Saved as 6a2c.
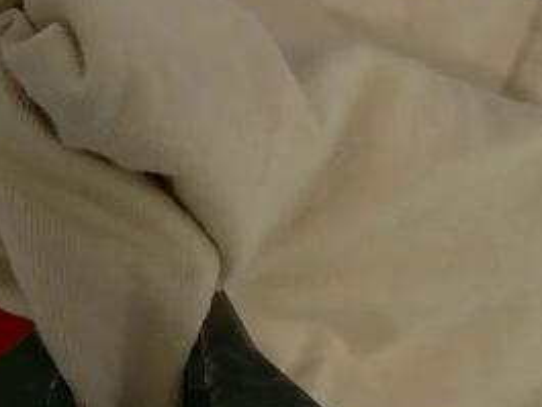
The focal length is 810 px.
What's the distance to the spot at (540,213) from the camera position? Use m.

0.259

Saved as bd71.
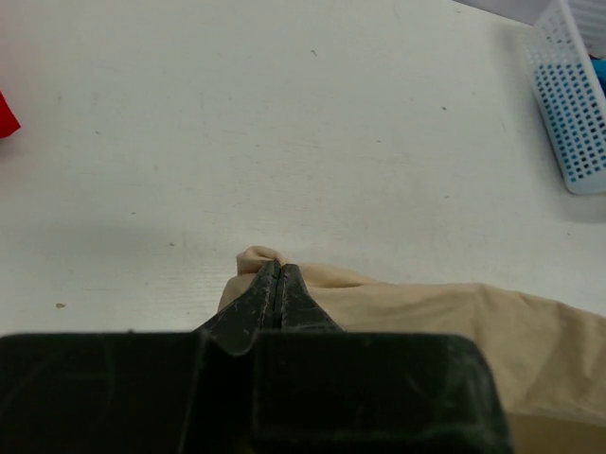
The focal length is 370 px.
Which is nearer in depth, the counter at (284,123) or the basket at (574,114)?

counter

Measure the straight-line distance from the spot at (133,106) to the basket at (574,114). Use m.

0.600

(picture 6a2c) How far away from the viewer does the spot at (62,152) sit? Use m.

0.110

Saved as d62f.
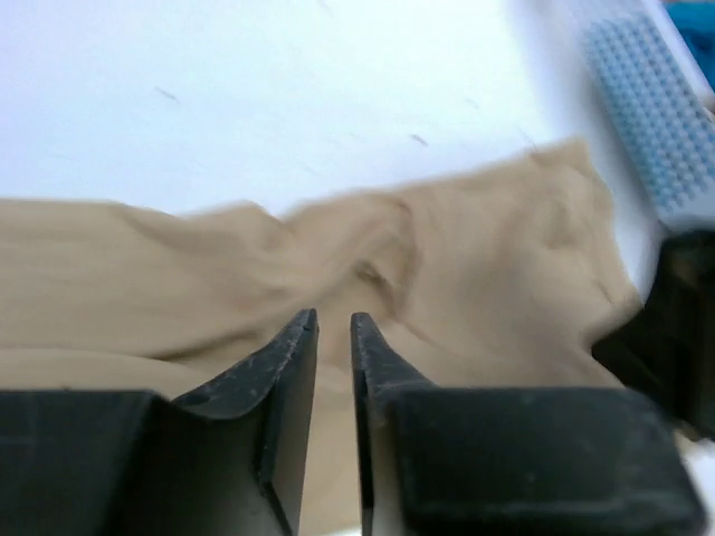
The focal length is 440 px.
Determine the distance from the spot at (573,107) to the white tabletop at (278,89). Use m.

0.294

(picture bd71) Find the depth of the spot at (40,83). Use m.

0.360

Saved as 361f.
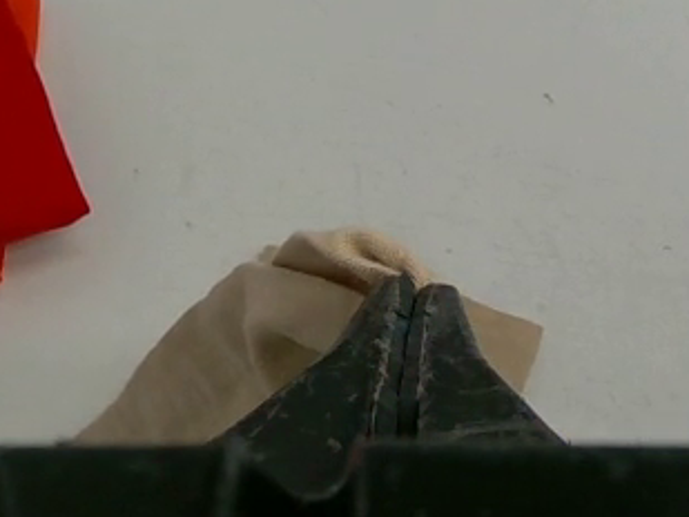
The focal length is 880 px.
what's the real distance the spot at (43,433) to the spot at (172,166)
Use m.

0.177

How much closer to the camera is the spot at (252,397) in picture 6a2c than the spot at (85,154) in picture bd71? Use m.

0.266

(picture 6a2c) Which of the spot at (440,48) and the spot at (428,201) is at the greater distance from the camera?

spot at (440,48)

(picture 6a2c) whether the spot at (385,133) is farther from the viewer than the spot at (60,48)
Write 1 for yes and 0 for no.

1

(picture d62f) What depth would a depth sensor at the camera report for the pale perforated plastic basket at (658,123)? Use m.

0.351

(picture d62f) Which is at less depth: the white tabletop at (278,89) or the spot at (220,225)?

spot at (220,225)

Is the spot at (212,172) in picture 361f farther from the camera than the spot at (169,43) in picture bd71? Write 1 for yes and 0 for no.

1

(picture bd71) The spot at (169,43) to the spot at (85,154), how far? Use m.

0.162

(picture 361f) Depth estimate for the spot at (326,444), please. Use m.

0.082

